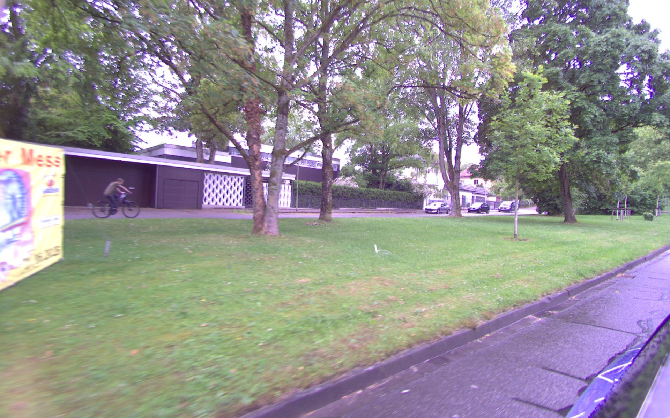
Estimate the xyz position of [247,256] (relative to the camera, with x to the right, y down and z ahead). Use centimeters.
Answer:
(-160, 96, 666)

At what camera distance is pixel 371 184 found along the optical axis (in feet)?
150

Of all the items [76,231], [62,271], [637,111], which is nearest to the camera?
[62,271]

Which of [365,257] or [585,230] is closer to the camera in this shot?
[365,257]

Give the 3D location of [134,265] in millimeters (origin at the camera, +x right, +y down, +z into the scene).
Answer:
(-3222, 958, 5705)

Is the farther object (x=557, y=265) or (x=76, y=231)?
(x=76, y=231)

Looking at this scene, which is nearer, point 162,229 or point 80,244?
point 80,244

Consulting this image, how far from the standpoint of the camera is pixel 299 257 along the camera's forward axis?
6882 millimetres

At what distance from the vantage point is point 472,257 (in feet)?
27.3

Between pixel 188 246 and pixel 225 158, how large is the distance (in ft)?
89.7

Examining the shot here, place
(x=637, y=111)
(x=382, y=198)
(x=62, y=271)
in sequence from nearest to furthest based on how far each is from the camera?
1. (x=62, y=271)
2. (x=637, y=111)
3. (x=382, y=198)

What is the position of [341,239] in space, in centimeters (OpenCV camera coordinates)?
(34, 99, 1027)

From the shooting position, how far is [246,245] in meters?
7.79

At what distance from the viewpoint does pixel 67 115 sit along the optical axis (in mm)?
27494

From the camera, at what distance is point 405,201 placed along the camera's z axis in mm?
44815

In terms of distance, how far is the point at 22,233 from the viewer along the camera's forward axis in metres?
4.68

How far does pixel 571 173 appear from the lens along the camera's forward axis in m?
23.0

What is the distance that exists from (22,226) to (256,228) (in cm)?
540

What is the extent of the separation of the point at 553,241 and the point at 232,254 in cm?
1103

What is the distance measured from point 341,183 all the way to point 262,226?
27.8 m

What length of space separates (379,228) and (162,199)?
1697cm

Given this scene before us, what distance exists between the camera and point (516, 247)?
1030 cm

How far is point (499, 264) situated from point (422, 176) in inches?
2062
